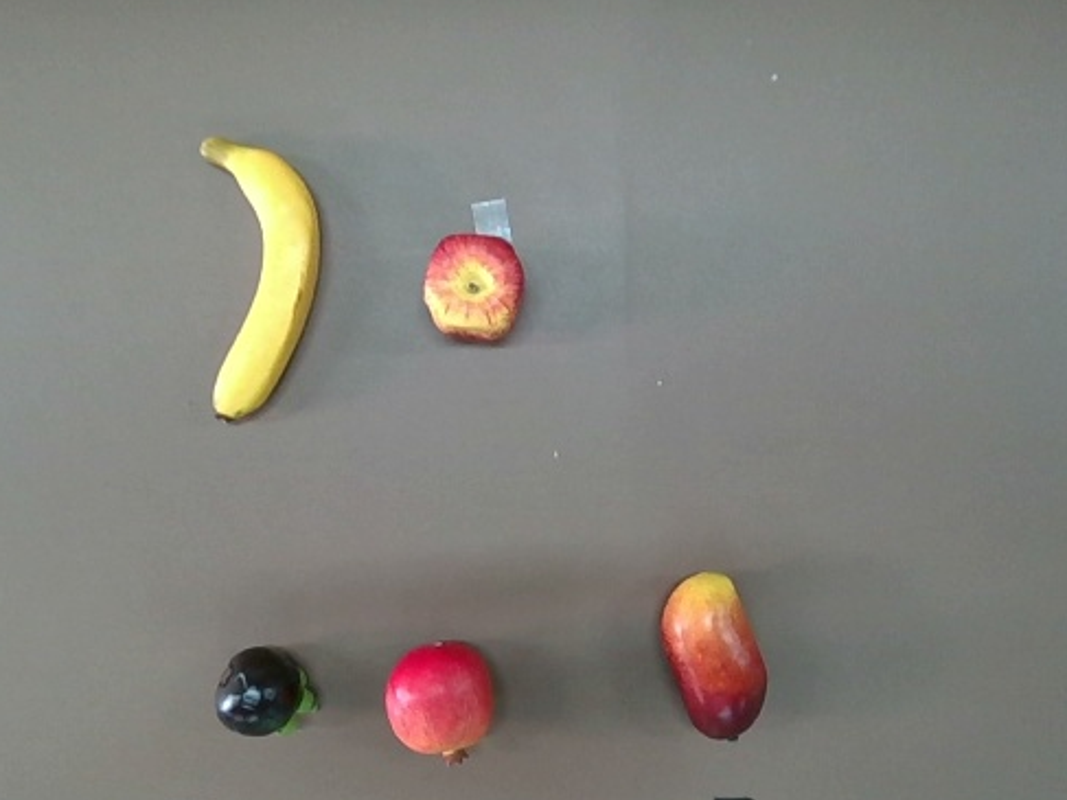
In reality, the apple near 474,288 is six centimetres wide.
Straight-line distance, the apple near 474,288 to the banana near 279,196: fifteen centimetres.
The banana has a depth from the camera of fifty-six centimetres.
